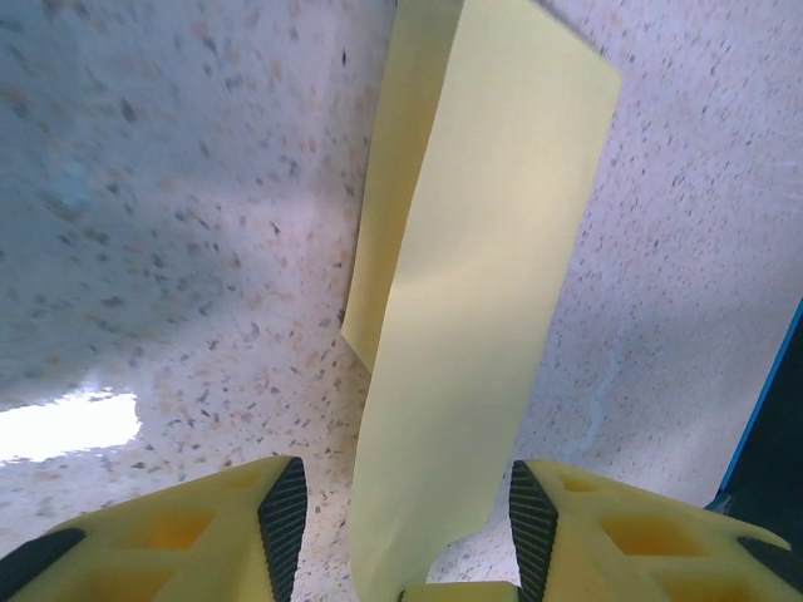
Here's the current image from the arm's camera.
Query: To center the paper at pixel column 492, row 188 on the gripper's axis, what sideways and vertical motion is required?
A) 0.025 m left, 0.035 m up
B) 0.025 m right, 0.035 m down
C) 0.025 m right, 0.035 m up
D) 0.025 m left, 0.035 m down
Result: C)
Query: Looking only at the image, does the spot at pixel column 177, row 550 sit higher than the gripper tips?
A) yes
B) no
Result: B)
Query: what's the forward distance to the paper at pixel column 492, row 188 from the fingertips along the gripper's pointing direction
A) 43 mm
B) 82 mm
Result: B)
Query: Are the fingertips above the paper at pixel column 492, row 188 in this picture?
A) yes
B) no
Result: B)
